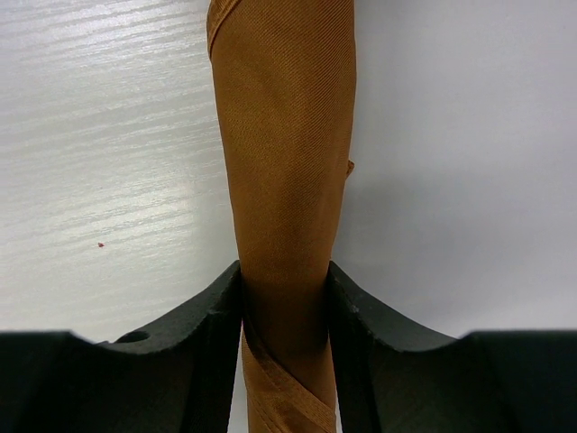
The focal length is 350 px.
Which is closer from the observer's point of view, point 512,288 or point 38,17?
point 38,17

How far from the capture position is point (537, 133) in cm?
15.4

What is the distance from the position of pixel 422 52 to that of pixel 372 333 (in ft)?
0.38

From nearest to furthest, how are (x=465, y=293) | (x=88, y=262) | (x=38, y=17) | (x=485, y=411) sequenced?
(x=485, y=411) < (x=38, y=17) < (x=88, y=262) < (x=465, y=293)

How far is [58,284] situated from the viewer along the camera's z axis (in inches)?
5.73

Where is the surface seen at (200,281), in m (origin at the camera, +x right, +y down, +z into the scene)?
(-0.037, 0.028, 0.153)

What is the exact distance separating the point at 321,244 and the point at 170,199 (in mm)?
65

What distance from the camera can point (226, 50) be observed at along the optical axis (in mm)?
104

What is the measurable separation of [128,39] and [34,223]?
0.263ft

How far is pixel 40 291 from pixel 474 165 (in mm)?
193

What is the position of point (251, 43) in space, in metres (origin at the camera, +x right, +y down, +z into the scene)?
(-0.010, -0.050, 0.101)

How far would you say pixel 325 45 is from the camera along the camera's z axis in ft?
0.33

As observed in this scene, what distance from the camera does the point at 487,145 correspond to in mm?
152

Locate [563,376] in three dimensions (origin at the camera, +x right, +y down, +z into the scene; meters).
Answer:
(0.024, 0.014, 0.031)

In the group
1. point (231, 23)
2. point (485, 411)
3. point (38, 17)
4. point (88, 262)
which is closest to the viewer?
point (485, 411)

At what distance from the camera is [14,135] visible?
12.9 cm

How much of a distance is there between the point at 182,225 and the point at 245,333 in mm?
51

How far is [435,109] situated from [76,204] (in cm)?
15.0

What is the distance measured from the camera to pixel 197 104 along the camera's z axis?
0.440 feet

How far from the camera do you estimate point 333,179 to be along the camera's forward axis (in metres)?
0.12

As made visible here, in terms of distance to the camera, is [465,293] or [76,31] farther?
[465,293]

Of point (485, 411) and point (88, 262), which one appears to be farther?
point (88, 262)

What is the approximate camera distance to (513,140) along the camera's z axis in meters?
0.15
